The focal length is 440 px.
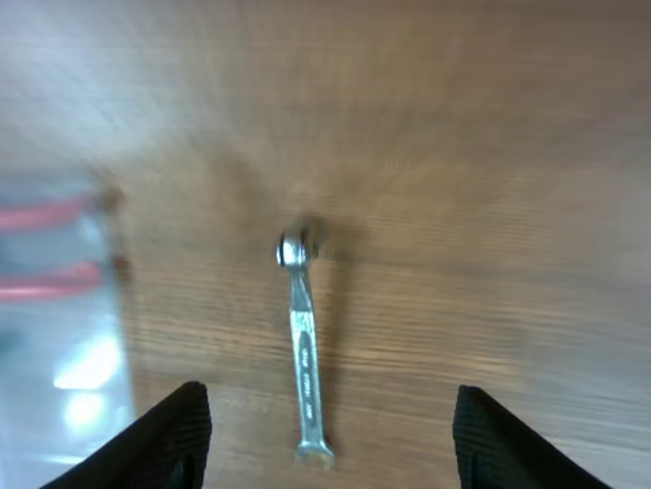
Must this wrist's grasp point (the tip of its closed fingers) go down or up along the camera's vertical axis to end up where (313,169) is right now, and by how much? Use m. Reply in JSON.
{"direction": "up", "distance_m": 0.068}

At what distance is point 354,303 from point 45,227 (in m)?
0.159

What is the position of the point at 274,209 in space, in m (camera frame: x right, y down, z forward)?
(-0.023, -0.016, 0.201)

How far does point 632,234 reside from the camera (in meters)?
0.181

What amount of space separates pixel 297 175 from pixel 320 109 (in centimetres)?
3.0

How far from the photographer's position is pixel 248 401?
22.4cm

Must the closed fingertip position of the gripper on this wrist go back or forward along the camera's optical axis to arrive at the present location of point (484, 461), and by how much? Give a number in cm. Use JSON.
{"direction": "back", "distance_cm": 1.8}

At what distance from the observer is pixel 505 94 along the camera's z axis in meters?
0.177

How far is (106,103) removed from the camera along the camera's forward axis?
203mm

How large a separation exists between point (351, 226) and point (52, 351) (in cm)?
17.5

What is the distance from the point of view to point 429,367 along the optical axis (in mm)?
206

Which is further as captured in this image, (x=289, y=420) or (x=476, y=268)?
(x=289, y=420)

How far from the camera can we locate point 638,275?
0.184 meters

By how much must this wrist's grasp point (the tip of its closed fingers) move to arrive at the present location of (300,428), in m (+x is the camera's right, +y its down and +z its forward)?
(-0.014, 0.059, 0.128)

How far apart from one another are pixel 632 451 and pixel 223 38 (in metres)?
0.262

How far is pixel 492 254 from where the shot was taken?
19.1 centimetres

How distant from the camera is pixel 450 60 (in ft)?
0.582

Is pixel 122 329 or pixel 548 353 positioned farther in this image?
pixel 122 329

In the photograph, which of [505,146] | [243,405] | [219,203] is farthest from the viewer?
[243,405]

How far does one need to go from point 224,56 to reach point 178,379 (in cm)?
15.9

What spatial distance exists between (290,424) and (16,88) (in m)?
0.210

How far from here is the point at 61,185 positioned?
21.5cm

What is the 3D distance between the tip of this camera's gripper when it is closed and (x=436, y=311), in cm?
11.6

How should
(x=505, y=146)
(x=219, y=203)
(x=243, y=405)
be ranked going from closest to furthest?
(x=505, y=146)
(x=219, y=203)
(x=243, y=405)

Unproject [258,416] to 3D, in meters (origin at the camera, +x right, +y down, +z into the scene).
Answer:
(-0.034, 0.088, 0.226)

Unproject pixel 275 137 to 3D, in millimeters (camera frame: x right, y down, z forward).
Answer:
(-22, -47, 194)
